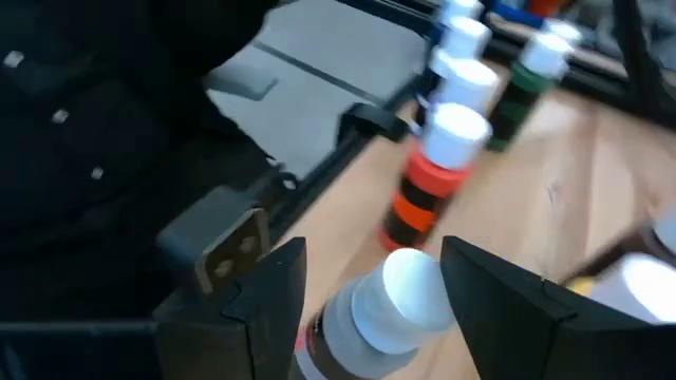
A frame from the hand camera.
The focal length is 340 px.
Question: To get to the white cap seen at 458,131, must the brown bottle move right or left in the picture?
Answer: left

Question: The brown bottle won't move. To reach it, does the white cap seen at 458,131 go up or down in the image?
Answer: down

